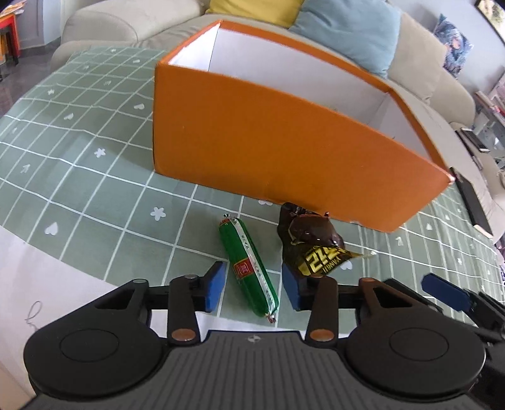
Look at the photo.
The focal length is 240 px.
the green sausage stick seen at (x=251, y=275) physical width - 2.2 centimeters
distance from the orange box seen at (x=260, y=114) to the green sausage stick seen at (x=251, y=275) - 11.7 centimeters
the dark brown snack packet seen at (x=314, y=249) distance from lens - 18.2 centimeters
